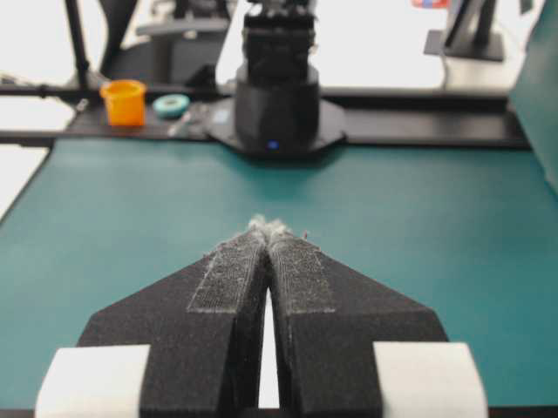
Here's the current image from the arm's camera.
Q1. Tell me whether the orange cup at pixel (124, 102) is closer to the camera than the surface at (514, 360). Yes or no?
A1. No

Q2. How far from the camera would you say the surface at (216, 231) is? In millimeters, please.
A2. ~645 mm

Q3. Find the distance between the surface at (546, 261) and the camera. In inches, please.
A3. ~24.4 in

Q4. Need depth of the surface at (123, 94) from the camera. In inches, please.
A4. ~34.3 in

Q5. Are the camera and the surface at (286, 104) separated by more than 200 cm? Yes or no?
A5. No

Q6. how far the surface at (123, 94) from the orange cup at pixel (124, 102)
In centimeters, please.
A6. ~1.2 cm

